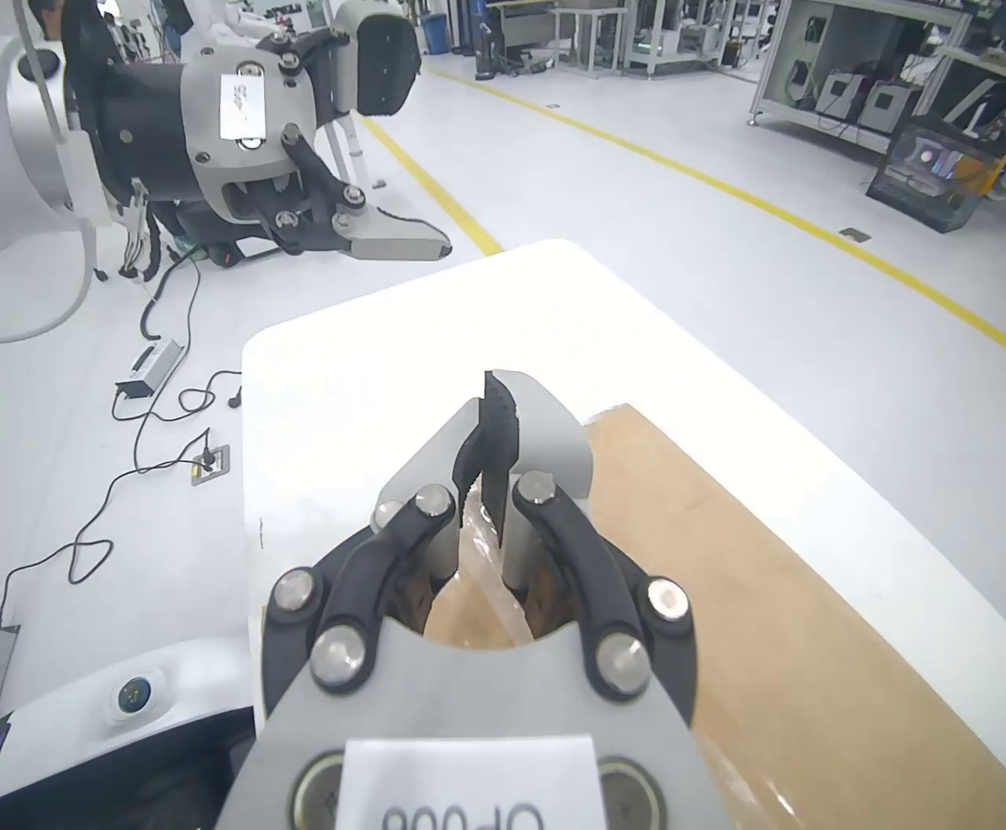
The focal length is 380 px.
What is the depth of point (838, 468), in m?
0.36
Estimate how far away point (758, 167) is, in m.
2.19
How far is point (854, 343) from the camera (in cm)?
125.2
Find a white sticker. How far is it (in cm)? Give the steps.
Pixel: (471, 778)
Edge pixels: (340, 782), (600, 782)
Size in the image = 600 - 340 = 260 px
Actual size ≈ 3.3 cm
Distance = focal length × actual size / size in the image = 380 × 3.3 / 260 = 4.8 cm
